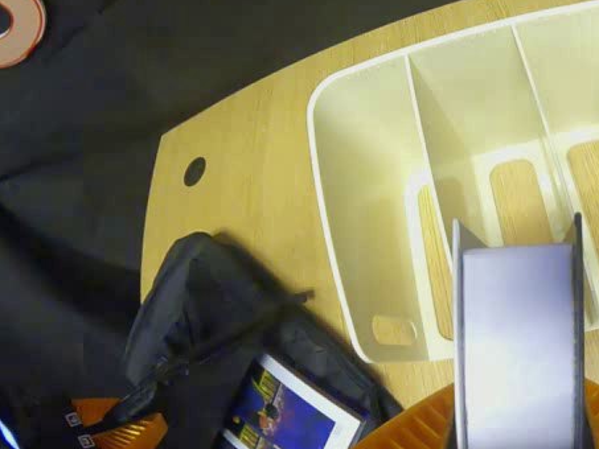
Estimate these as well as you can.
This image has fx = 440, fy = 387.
Looking from the camera, how much further away is the point at 156,318 than the point at 355,103? Round it.
9 inches
Looking from the camera, how much further away is the point at 258,309 than the point at 360,322? Round it.
6 inches
Looking from the camera, how much further away is the point at 487,164 than the point at 520,31? Round it.
6 inches
From this vantage point, how far off is the point at 590,399? Round it.
4 inches
